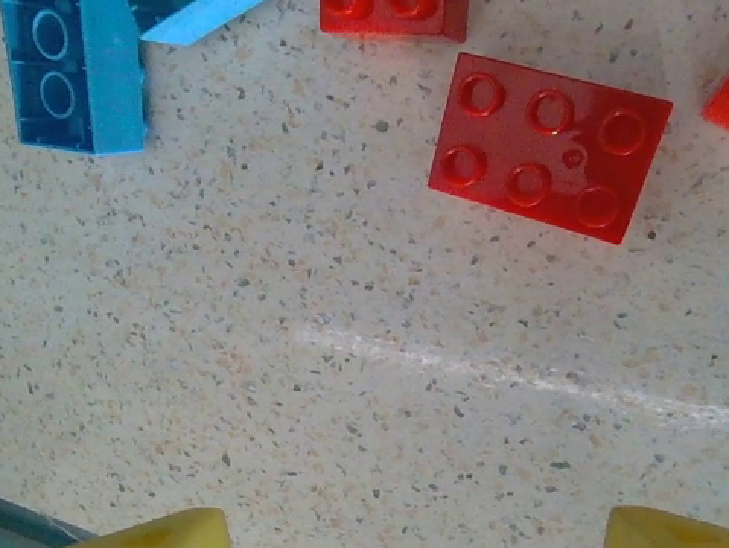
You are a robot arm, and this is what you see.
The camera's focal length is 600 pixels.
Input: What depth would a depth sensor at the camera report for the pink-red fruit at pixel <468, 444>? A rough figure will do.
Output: I'd need a view that shows the pink-red fruit, and this one doesn't.
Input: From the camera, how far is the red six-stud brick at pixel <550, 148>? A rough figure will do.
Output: 5 inches
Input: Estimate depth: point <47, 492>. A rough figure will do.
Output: 11 inches
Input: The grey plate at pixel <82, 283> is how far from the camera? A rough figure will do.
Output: I can't see the grey plate here.
